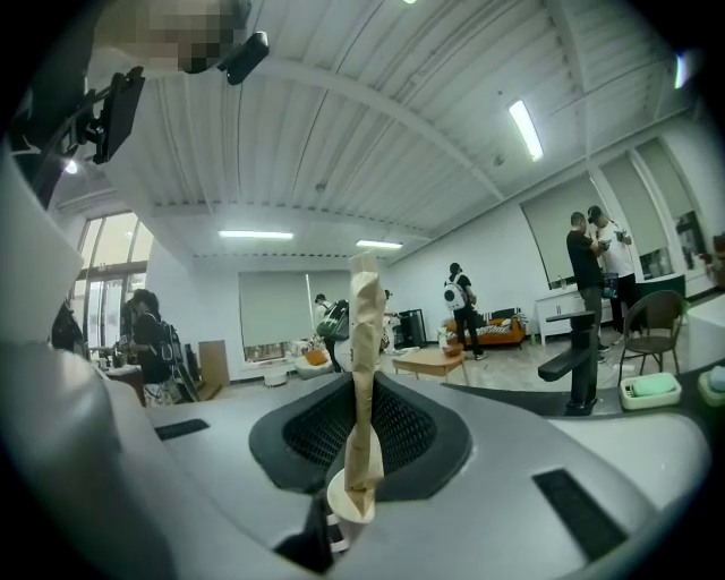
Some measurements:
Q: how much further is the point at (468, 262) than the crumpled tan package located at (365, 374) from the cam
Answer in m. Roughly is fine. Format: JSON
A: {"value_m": 3.4}
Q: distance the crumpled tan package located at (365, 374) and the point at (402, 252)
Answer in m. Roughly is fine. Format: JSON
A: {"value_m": 5.1}
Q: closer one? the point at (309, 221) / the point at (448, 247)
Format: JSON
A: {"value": "point at (309, 221)"}
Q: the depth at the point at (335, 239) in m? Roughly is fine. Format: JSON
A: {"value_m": 3.8}
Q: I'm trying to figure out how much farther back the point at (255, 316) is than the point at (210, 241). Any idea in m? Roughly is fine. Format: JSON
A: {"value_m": 0.9}
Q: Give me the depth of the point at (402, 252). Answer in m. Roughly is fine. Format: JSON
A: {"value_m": 4.9}
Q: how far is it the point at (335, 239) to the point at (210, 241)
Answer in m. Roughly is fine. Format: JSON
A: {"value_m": 2.7}
